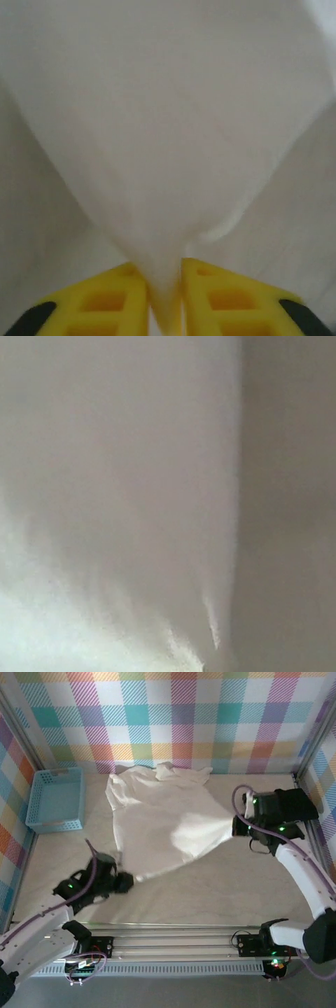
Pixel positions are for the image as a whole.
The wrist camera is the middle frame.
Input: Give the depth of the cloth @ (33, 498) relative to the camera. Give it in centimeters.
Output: 34.8cm from the camera.
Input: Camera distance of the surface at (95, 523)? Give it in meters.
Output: Around 0.326m.
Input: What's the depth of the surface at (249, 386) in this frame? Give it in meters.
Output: Somewhere near 0.335m.
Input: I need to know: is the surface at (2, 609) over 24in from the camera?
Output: no
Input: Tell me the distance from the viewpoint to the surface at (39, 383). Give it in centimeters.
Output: Somewhere near 38.3cm.
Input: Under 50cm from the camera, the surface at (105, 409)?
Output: yes
